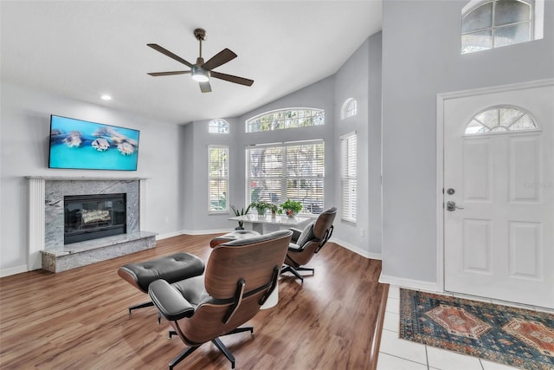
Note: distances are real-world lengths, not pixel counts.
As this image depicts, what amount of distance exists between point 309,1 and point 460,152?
247 cm

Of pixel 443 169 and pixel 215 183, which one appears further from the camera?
pixel 215 183

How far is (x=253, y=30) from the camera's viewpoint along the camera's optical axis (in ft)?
10.6

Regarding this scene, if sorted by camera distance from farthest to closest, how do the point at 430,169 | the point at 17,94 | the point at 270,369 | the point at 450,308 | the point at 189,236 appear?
the point at 189,236 → the point at 17,94 → the point at 430,169 → the point at 450,308 → the point at 270,369

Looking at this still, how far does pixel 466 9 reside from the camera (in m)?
2.73

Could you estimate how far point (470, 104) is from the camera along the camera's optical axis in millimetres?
2670

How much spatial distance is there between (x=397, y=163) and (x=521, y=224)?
129cm

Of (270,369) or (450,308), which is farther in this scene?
(450,308)

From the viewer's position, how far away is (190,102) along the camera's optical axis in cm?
496

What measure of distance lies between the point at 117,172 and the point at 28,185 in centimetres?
137

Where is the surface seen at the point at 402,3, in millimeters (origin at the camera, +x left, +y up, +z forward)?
(-1484, 2142, 2928)

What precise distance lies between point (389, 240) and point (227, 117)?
192 inches

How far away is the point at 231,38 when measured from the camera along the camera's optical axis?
3279 millimetres

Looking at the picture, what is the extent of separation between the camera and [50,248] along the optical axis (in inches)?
153

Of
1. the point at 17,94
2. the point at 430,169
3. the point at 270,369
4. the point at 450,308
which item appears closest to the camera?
the point at 270,369

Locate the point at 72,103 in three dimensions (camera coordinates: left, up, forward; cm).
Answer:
(346, 138, 420)

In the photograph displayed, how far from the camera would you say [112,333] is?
2.14 metres

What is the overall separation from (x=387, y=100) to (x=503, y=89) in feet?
3.57

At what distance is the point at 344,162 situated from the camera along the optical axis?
5.05 meters

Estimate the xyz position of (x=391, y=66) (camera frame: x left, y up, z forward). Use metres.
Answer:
(-1.38, 1.43, 3.00)

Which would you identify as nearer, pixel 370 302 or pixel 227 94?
pixel 370 302

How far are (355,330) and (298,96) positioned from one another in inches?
193

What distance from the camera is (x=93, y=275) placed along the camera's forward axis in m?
3.49
